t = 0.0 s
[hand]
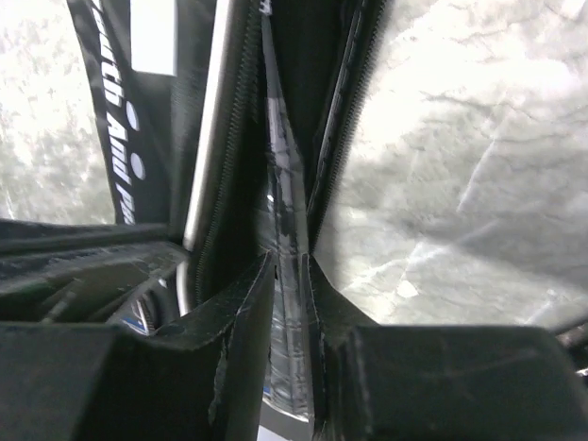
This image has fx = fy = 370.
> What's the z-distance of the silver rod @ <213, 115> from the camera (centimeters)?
About 12.1 cm
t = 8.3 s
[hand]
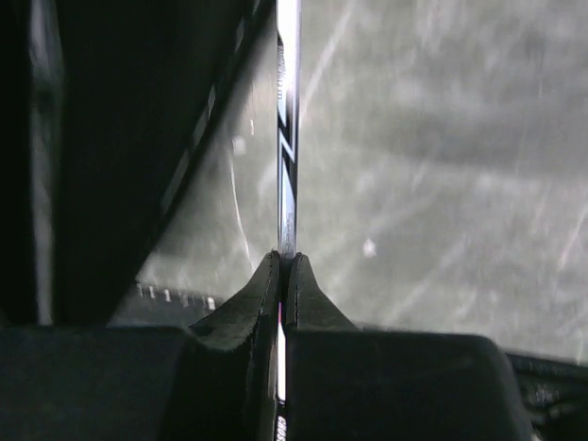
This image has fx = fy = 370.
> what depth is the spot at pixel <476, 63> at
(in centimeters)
About 17.6 cm
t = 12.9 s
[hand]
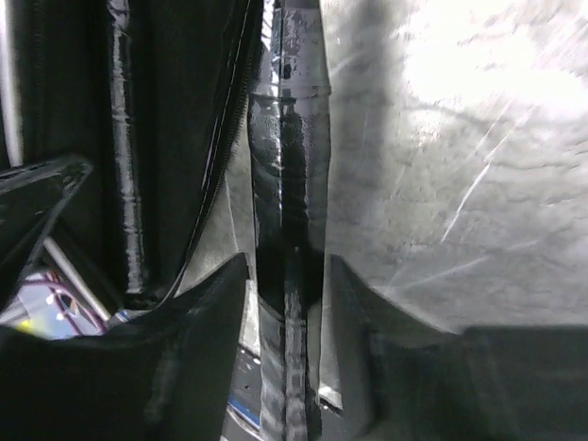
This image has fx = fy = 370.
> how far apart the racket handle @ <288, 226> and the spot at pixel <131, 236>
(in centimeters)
About 11.4 cm
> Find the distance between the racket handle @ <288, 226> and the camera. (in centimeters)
About 12.0 cm
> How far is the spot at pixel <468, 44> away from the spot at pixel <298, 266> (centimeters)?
About 8.4 cm
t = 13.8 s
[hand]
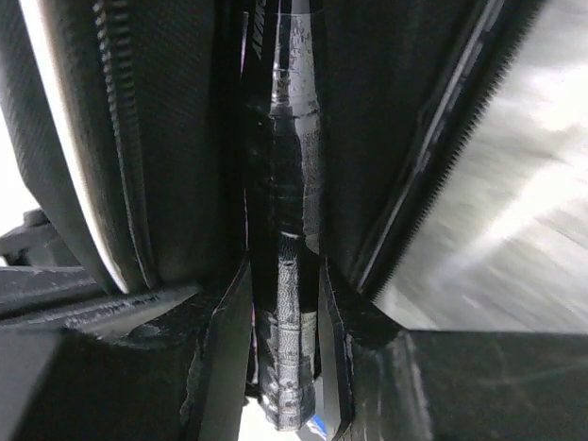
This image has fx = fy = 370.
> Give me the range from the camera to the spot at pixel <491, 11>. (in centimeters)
About 8.3 cm
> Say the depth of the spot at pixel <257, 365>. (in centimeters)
About 15.9 cm
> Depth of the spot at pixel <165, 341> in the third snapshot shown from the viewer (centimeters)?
About 6.6 cm
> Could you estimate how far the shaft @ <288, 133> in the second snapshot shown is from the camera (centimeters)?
About 11.3 cm
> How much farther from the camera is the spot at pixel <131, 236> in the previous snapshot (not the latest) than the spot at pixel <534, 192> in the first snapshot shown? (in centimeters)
6.7 cm
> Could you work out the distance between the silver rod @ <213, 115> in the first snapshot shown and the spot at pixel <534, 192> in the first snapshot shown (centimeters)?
About 11.5 cm
